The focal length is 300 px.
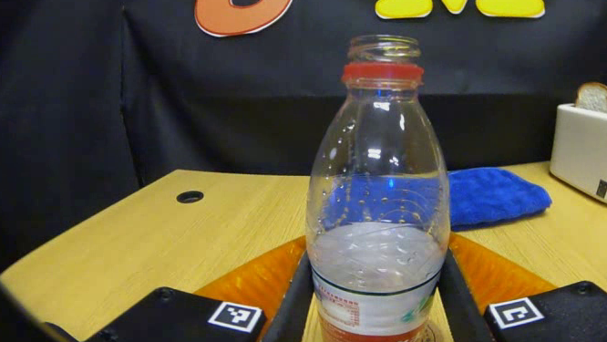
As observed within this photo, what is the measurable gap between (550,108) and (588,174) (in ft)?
0.599

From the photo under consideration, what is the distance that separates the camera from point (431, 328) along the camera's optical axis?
168mm

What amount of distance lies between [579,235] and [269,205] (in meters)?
0.434

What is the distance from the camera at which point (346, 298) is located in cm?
9.4

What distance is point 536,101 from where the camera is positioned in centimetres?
38.8

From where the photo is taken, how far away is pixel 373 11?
16.32 inches

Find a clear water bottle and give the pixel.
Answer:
[378,202]

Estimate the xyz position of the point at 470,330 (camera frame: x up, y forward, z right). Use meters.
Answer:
(-0.058, 0.065, 0.043)

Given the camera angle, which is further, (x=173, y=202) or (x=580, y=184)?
(x=173, y=202)

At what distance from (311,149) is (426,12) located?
35.1 centimetres

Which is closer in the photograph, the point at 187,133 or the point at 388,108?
the point at 388,108

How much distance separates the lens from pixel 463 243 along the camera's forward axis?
0.372 ft

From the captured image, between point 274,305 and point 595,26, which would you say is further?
point 595,26

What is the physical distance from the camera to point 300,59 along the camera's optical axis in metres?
0.478

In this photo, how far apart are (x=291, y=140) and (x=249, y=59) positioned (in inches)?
7.57

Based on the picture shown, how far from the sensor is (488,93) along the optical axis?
0.407 meters

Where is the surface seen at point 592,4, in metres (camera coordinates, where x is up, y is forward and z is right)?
(0.357, 0.261, 0.562)

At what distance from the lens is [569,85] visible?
355mm
